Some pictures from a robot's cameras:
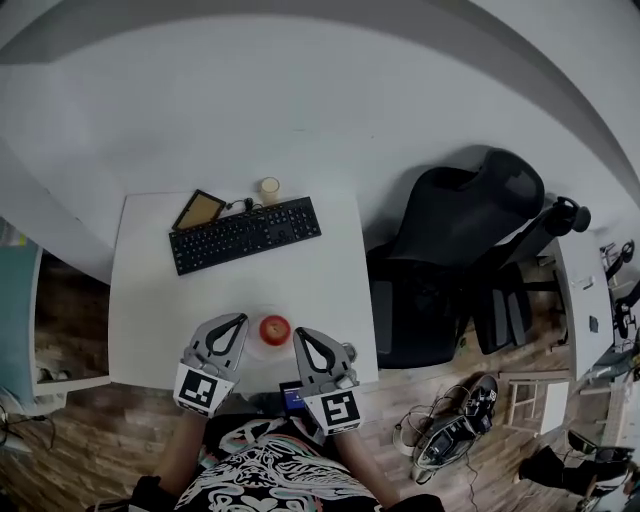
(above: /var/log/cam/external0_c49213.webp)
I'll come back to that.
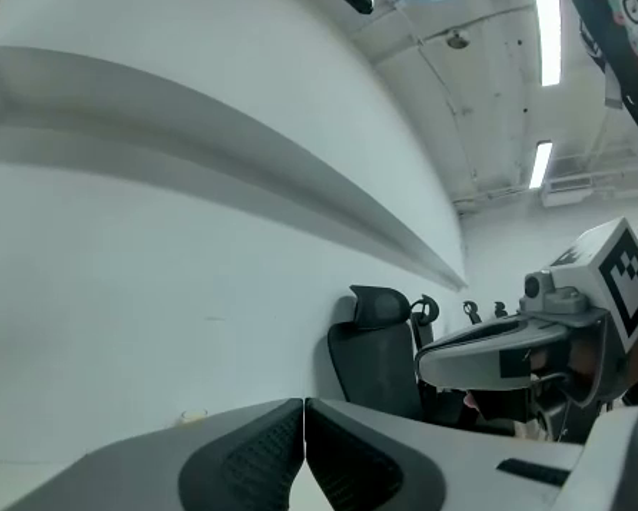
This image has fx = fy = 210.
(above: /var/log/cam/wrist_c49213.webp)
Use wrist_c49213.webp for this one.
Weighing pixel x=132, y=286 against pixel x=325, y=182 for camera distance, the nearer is pixel x=132, y=286.
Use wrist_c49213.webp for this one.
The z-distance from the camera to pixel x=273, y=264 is 63.2 centimetres.
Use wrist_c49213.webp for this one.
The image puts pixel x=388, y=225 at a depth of 112.9 centimetres.
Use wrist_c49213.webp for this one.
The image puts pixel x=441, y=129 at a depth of 234.0 centimetres.
